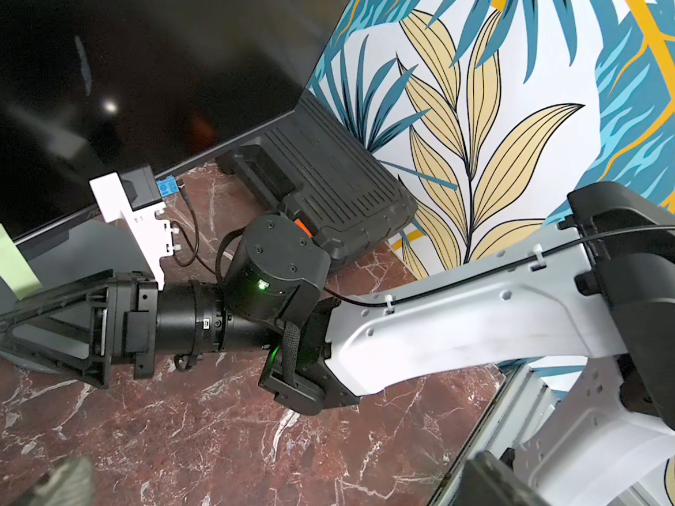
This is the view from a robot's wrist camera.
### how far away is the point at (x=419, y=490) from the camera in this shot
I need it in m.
About 0.513 meters from the camera.

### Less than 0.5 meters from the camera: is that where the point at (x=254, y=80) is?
yes

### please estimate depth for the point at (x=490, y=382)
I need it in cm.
It's roughly 68.9 centimeters from the lens.

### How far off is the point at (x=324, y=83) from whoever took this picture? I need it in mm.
823 millimeters, roughly.

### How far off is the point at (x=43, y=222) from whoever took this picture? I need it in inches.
That's 10.0 inches.

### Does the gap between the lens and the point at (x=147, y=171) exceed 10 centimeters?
yes

